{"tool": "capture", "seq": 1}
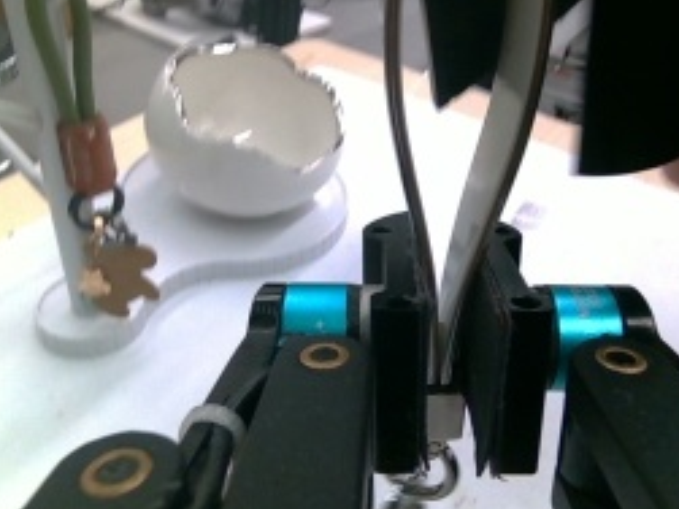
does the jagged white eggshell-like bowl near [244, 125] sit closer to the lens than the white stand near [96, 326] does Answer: no
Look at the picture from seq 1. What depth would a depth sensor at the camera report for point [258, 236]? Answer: approx. 41.1 cm
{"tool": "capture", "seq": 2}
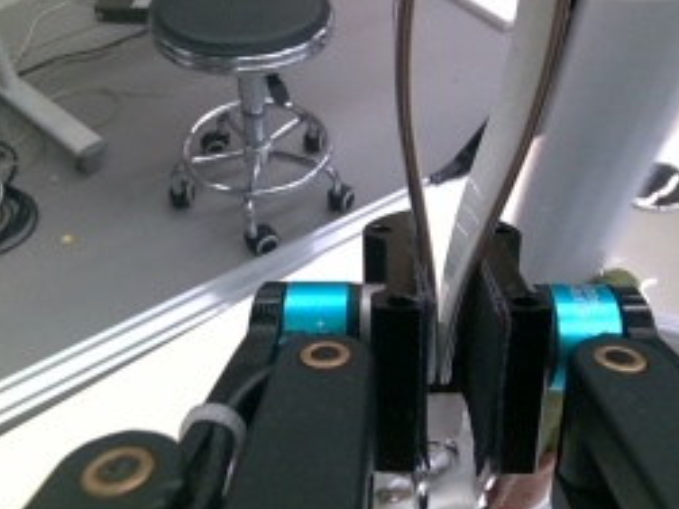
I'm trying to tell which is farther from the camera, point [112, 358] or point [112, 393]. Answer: point [112, 358]
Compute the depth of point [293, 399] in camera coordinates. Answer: approx. 6.4 cm
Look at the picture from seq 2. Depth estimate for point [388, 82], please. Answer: approx. 165.0 cm
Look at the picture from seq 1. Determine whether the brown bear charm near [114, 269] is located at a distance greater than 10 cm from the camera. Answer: yes
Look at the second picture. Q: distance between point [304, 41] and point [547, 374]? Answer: approx. 97.1 cm
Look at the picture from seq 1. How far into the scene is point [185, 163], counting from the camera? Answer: approx. 36.7 cm
